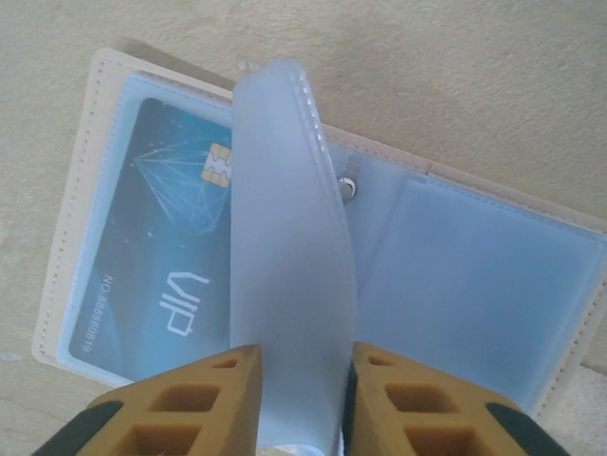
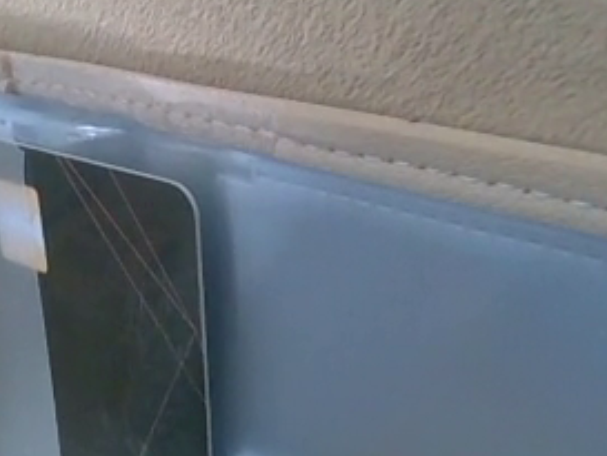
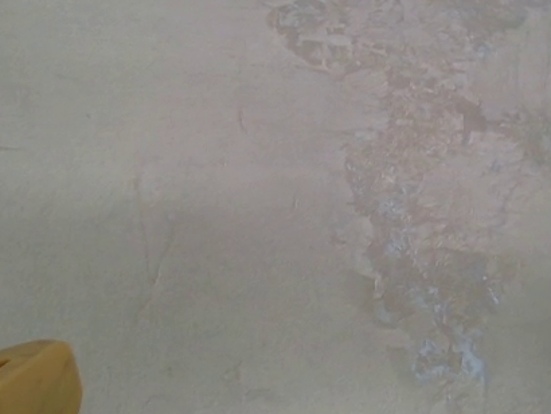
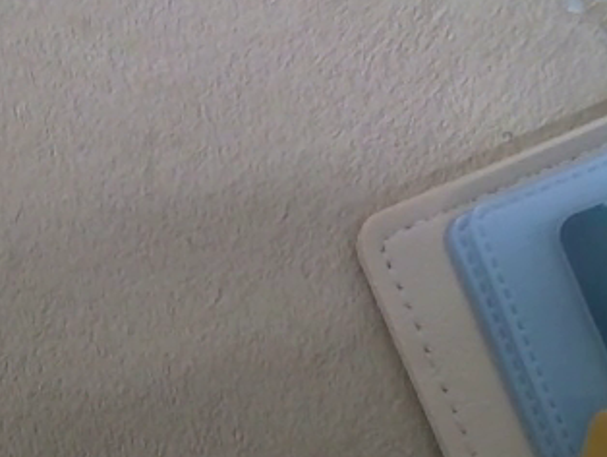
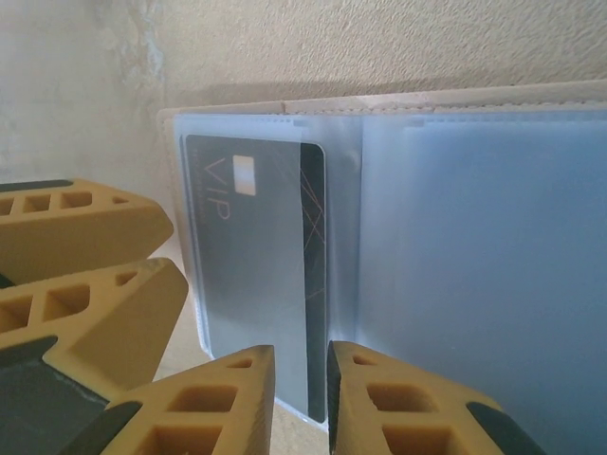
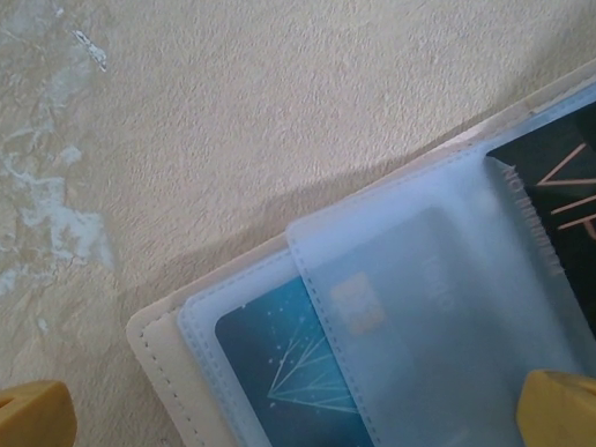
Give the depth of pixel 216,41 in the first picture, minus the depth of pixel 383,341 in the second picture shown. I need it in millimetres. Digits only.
26
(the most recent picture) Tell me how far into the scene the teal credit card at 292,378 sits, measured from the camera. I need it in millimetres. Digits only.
90
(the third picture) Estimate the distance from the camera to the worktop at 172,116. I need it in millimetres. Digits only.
320
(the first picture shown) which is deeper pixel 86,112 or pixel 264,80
pixel 86,112
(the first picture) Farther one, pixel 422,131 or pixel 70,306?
pixel 70,306
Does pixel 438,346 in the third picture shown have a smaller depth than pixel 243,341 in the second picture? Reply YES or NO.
NO.
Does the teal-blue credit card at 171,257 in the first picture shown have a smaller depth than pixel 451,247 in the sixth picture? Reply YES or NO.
NO.
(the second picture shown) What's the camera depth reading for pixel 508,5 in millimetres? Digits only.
71
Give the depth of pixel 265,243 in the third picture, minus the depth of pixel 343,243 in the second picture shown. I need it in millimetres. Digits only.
201
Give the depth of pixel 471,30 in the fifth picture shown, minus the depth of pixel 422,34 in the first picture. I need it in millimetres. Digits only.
-33
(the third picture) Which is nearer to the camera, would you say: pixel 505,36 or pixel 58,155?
pixel 58,155
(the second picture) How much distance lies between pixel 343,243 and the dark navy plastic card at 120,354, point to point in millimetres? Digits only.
34
